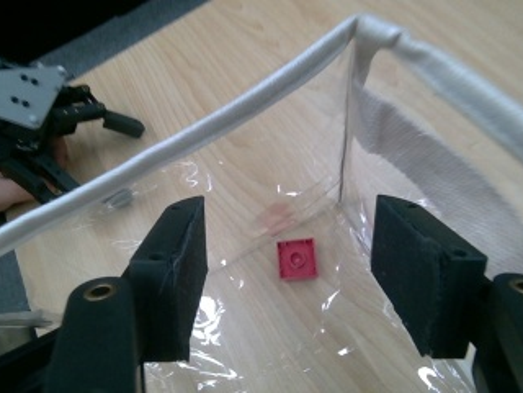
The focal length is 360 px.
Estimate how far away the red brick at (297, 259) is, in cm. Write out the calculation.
Actual span ≈ 3.2 cm
Edges: (277, 262), (316, 257)
Span in the image = sqrt((316 - 277)^2 + (262 - 257)^2) = 39 px
Depth = focal length * actual span / span in the image = 360 * 3.2 / 39 = 29.5 cm
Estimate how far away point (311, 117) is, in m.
0.359
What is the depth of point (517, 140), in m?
0.102
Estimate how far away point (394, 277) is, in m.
0.091
